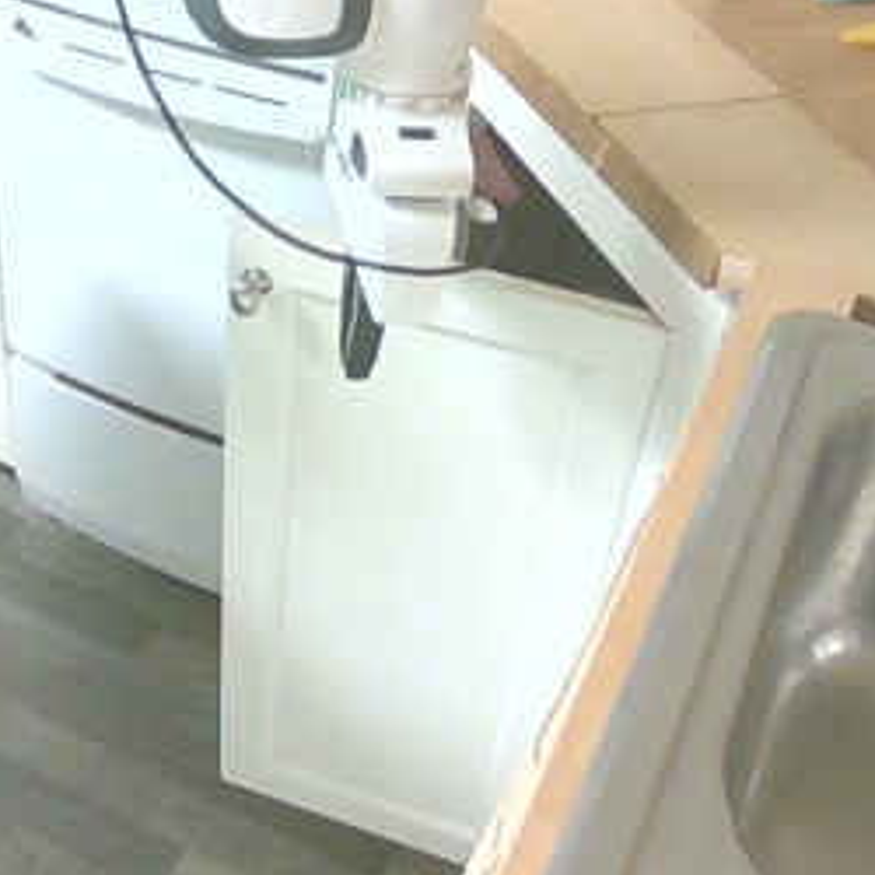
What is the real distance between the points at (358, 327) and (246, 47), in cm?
22.0
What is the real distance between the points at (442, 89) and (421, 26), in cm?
4.7
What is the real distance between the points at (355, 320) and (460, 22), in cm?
21.7
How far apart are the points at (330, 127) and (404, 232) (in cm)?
9.3
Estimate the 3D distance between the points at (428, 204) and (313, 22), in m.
0.122
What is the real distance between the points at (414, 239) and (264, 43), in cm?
14.0
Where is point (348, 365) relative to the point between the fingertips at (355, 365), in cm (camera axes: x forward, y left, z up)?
-1.1, 0.5, 0.0
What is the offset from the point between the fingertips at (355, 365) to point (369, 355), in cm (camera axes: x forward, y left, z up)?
-1.6, -0.9, 0.7
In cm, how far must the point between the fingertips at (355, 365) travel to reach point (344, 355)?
2.2
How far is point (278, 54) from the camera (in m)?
0.780
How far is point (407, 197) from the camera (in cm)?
79.0
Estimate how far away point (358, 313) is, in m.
0.905
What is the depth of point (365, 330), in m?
0.917
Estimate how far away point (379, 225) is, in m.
0.785
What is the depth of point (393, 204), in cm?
78.6
